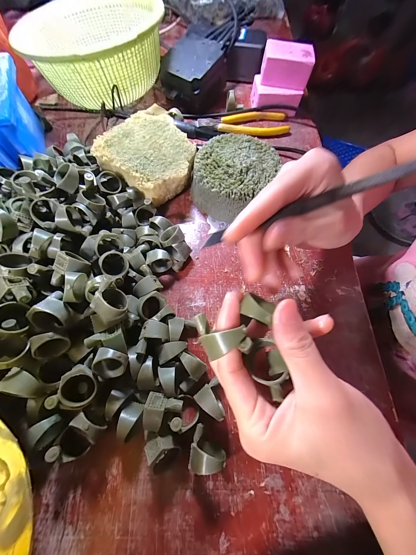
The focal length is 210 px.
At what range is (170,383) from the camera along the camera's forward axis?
17.1 centimetres

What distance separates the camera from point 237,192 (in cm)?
22.6

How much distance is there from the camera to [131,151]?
0.795 feet

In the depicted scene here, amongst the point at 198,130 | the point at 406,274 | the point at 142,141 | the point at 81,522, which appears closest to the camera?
the point at 81,522

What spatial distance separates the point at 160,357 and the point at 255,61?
18.51 inches

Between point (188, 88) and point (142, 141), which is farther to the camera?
point (188, 88)

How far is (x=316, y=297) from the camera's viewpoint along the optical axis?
226 millimetres

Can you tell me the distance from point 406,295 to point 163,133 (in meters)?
0.316

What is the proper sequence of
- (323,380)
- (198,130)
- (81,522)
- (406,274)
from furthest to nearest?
1. (198,130)
2. (406,274)
3. (81,522)
4. (323,380)

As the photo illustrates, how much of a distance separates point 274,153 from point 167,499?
345 mm

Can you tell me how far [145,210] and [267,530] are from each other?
0.310 meters

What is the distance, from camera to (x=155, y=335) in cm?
17.8

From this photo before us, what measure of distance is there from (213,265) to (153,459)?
0.173 meters

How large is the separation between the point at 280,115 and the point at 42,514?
52.1 cm

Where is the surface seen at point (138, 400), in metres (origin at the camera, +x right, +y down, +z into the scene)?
(-0.058, 0.102, 0.175)

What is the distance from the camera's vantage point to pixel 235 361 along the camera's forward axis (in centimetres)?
11.8

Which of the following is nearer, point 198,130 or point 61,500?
point 61,500

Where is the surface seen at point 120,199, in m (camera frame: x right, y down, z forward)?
(-0.093, -0.083, 0.225)

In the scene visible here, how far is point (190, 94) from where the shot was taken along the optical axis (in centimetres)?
30.9

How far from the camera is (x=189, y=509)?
15.7 cm

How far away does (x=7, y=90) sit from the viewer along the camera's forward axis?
22.0 centimetres

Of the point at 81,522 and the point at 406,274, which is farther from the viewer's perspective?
the point at 406,274

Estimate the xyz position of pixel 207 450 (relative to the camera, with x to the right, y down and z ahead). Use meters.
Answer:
(0.000, 0.136, 0.167)
